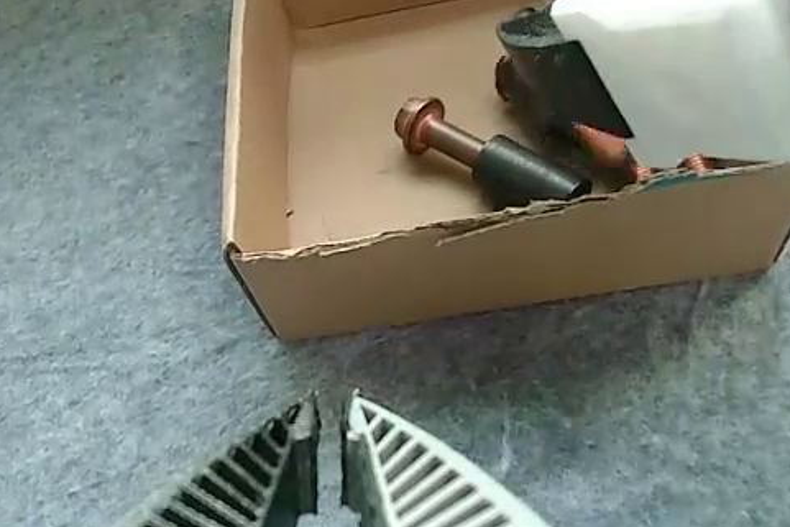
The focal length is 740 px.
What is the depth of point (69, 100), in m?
0.33
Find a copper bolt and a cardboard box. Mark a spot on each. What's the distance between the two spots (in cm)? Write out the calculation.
Copper bolt: pixel (421, 125), depth ≈ 25.3 cm
Cardboard box: pixel (370, 7), depth ≈ 30.5 cm
Difference in the image plane ≈ 6.2 cm
Depth difference = 30.5 - 25.3 = 5.2 cm
Distance = √(difference in the image plane² + depth difference²) = √(6.2² + 5.2²) = 8.1 cm
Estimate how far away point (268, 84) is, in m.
0.26
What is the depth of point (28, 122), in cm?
32.5
